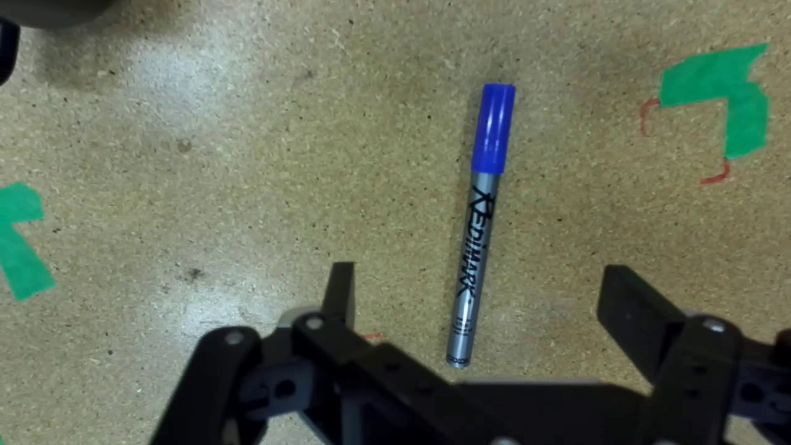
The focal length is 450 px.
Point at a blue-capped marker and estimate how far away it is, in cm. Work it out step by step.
Pixel: (478, 225)
Endpoints: (458, 368), (499, 84)
Span in pixels = √((499 - 458)² + (368 - 84)²) = 287 px
Actual span ≈ 15.4 cm
Distance from the camera = focal length × actual span / span in pixels = 450 × 15.4 / 287 = 24.1 cm
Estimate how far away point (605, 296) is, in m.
0.157
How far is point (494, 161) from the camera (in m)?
0.218
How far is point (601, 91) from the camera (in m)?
0.230
